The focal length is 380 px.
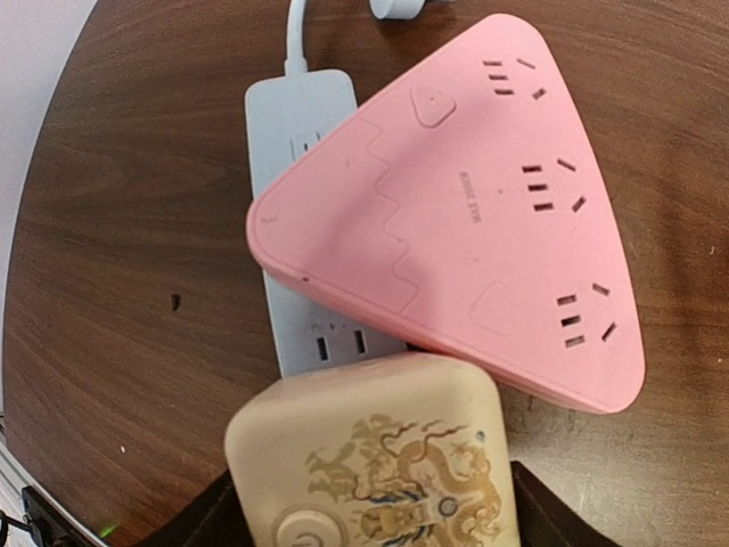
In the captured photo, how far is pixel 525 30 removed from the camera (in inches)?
4.71

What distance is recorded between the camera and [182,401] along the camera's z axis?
0.589ft

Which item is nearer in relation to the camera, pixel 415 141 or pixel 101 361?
pixel 415 141

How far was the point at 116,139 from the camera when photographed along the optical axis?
0.208 meters

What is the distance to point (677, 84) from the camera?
12.7 cm

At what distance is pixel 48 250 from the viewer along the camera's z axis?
0.734ft

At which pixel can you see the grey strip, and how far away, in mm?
(299,137), 133 mm

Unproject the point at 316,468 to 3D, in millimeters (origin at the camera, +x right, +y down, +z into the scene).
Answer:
(-11, 34, 65)

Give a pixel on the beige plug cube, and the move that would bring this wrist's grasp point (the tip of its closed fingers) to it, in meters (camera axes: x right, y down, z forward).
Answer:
[365, 433], offset (-0.003, -0.026, -0.026)

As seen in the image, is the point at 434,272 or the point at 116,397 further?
the point at 116,397

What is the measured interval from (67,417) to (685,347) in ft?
1.227

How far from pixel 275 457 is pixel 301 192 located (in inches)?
2.65

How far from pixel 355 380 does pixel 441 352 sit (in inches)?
1.38

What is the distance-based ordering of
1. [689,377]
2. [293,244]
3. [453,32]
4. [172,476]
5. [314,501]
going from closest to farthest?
1. [314,501]
2. [293,244]
3. [689,377]
4. [453,32]
5. [172,476]

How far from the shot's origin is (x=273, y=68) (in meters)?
0.178

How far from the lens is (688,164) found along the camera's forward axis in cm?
12.6

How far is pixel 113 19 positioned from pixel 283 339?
1.128 ft

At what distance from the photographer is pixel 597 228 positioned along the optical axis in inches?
4.28

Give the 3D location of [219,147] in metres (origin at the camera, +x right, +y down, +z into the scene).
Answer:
(-0.082, -0.073, 0.183)

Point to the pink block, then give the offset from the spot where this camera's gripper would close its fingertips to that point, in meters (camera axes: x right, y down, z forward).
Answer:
(467, 218), offset (0.025, -0.072, 0.011)
